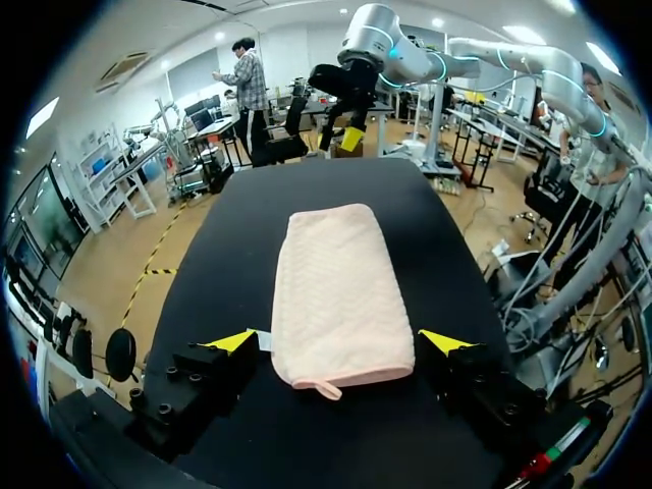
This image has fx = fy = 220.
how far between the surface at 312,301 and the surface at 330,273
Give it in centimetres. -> It's about 5.6cm.
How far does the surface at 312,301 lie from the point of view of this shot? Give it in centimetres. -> Roughly 31.7cm.
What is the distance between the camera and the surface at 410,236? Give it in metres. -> Around 0.444m.
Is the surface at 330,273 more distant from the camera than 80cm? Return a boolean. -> false
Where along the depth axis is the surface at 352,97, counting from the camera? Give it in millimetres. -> That's 285mm.
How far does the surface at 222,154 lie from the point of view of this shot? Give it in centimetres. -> Depth: 215.0cm.
